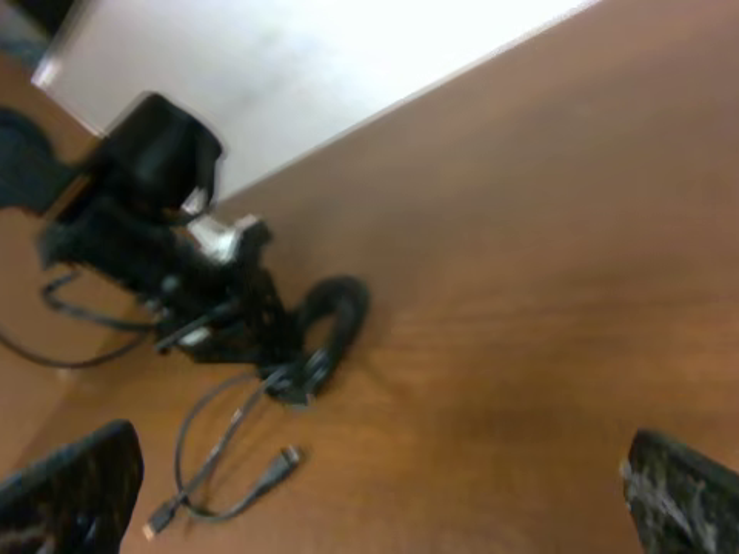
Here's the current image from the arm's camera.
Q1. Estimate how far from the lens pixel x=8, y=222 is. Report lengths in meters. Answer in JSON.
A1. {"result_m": 0.894}

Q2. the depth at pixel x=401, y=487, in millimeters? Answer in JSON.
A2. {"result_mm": 283}

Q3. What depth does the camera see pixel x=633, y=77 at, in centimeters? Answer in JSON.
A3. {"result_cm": 36.8}

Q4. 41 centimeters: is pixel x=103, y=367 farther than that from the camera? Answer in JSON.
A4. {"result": true}

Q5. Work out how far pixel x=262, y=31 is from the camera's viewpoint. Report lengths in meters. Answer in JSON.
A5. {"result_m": 0.691}

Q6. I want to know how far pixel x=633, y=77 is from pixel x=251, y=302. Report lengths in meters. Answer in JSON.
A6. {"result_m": 0.336}

